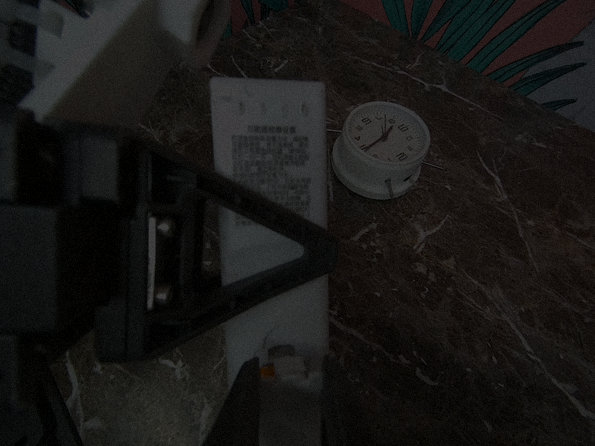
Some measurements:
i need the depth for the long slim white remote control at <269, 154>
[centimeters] Maybe 10 centimeters.
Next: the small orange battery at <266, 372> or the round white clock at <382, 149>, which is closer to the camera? Should be the small orange battery.
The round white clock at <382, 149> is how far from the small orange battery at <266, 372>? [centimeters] 27 centimeters
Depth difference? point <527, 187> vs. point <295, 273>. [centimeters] By about 24 centimeters.
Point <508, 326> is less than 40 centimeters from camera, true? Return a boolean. True
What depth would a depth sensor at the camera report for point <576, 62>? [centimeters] Roughly 41 centimeters from the viewpoint.
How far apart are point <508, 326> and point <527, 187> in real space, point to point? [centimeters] It's about 19 centimeters.
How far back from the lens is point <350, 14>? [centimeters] I'd estimate 54 centimeters.
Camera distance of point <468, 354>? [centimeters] Close to 25 centimeters.
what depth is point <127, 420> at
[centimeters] Depth: 20 centimeters.
